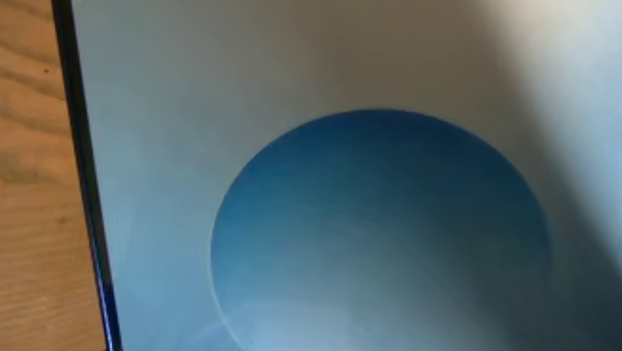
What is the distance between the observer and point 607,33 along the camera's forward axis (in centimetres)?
6.5

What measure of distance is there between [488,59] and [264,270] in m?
0.039

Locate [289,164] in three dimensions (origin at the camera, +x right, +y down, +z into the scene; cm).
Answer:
(-0.2, -0.1, 7.6)

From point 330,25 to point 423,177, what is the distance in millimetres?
21

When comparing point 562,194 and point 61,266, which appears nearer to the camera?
point 562,194

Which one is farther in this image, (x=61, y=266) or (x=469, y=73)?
(x=61, y=266)

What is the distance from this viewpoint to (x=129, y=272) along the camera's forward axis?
8.4 centimetres

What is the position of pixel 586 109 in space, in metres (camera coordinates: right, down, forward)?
(0.032, -0.008, 0.068)

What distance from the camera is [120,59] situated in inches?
2.94

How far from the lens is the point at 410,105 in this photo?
7.2 centimetres

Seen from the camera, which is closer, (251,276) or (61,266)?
(251,276)

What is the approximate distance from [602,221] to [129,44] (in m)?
0.060

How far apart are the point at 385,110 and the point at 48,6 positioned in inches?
7.80

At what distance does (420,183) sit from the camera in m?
0.075

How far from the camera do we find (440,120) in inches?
2.82

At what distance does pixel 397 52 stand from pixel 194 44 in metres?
0.023

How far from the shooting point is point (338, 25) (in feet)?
0.229

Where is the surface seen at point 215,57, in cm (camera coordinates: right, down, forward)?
(-1.1, -1.4, 7.3)

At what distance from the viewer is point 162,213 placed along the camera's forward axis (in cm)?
8.1

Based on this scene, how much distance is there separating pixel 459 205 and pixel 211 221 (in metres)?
0.031

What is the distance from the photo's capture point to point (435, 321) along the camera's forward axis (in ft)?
0.265
